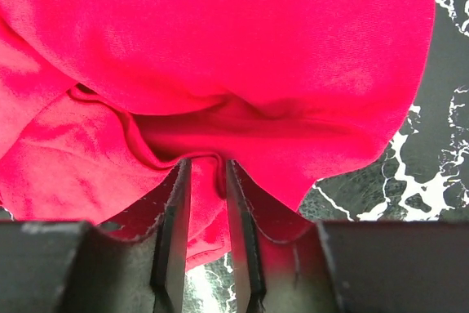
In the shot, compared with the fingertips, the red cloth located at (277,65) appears higher.
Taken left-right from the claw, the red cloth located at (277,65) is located 3.3 cm to the right.
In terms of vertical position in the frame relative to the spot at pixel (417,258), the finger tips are further up.
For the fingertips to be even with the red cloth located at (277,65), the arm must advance 3.6 cm.
